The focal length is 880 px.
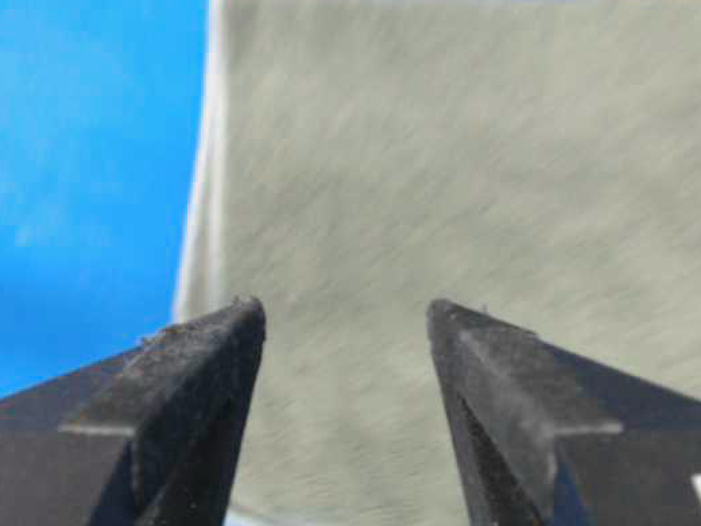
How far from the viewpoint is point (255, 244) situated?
37.6cm

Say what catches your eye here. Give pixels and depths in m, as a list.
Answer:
- towel (468, 188): 0.383 m

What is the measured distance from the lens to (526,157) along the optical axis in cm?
38.8

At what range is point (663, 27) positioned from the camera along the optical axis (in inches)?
16.14

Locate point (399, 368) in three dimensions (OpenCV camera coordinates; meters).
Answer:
(0.020, 0.043, 0.356)

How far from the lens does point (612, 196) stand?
15.03 inches

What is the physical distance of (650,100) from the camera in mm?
398

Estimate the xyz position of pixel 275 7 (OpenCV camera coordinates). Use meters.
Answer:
(-0.035, -0.118, 0.408)

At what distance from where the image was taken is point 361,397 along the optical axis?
1.155 feet

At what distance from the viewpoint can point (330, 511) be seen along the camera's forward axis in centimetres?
33.6

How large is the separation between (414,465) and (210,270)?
0.119 meters

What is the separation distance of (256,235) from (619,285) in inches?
6.11

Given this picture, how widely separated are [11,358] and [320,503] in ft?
0.461

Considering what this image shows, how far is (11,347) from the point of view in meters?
0.361

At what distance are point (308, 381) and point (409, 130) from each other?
122mm
